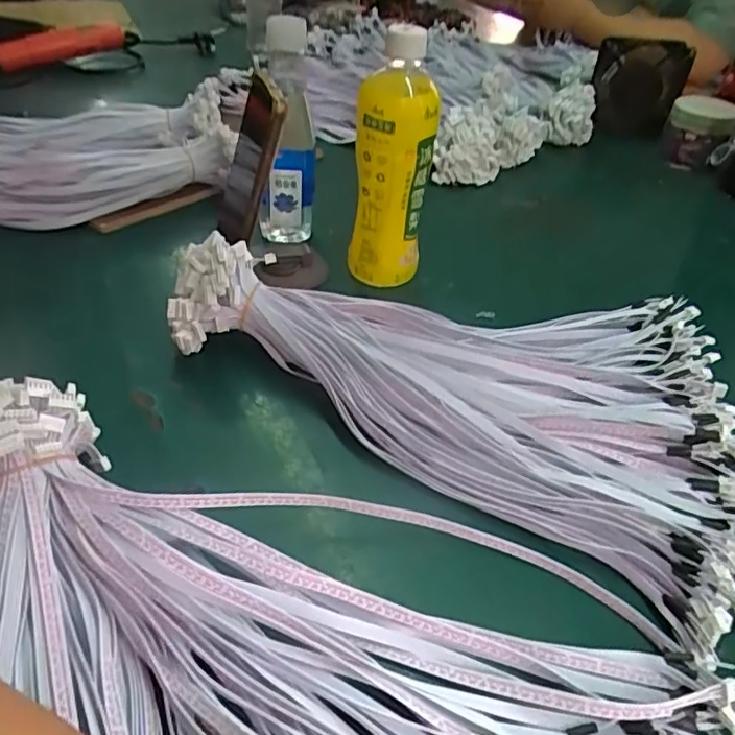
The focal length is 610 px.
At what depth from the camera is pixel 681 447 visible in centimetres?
39.0

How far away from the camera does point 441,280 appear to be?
1.873 ft

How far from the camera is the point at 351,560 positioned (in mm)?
366

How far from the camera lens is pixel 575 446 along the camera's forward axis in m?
0.400

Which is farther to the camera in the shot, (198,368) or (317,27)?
(317,27)

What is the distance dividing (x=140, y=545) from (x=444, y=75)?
0.876 meters

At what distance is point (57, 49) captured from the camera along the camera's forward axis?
1.120m

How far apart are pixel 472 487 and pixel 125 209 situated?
467 mm

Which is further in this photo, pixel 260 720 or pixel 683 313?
pixel 683 313

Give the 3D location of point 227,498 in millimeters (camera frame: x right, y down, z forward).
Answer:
(-76, 71, 329)

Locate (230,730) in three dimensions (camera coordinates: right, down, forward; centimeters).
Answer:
(-5.7, 15.1, 25.2)

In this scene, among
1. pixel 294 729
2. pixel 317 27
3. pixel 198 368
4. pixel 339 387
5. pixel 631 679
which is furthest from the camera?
pixel 317 27

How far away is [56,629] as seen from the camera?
0.278 metres

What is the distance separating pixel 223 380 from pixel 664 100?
2.438ft

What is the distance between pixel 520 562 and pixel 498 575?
0.015 m

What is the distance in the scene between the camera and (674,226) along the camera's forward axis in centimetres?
71.2

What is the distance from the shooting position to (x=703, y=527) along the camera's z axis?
0.349m

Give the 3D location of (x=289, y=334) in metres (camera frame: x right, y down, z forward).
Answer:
(-0.057, -0.024, 0.443)

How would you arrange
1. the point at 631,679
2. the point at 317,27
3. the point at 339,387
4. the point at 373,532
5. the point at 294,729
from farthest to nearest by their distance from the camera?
the point at 317,27 → the point at 339,387 → the point at 373,532 → the point at 631,679 → the point at 294,729

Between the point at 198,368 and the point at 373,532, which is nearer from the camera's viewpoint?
the point at 373,532

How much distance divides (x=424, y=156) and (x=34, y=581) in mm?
388

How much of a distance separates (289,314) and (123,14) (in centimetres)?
82.8

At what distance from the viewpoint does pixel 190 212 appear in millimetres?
663
